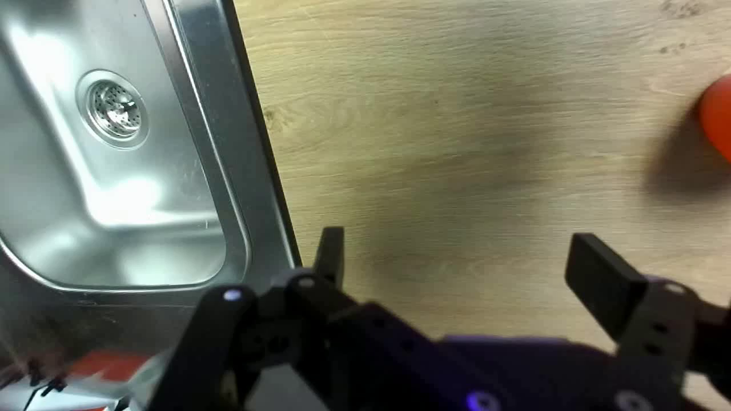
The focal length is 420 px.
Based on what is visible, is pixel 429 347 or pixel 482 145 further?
pixel 482 145

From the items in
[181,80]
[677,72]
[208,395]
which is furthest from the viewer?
[181,80]

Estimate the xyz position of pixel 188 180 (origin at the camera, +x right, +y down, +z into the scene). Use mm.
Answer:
(-196, -28, 454)

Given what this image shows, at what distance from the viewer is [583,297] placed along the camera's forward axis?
0.15 m

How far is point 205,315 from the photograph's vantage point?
0.10 m

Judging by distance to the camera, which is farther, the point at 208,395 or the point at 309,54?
the point at 309,54

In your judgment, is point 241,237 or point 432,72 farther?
point 241,237

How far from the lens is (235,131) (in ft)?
1.34

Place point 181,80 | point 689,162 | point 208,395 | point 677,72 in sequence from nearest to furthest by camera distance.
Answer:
1. point 208,395
2. point 677,72
3. point 689,162
4. point 181,80

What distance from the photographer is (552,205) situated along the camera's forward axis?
1.231ft

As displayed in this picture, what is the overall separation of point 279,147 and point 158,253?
0.24m

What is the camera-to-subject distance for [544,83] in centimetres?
33.1

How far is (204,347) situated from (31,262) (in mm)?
669

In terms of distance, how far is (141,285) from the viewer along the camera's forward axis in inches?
21.58

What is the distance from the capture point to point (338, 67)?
356 mm

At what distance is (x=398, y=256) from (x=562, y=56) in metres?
0.23

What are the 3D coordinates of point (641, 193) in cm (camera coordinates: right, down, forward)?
(23.0, -1.1, 35.5)

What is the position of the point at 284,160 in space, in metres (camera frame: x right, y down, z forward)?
(-0.082, -0.044, 0.405)

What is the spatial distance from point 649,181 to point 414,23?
234 millimetres

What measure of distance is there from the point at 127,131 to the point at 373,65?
288 mm

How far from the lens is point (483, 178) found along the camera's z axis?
37.6 centimetres

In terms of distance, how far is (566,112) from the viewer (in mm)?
337

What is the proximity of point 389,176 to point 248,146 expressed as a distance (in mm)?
143
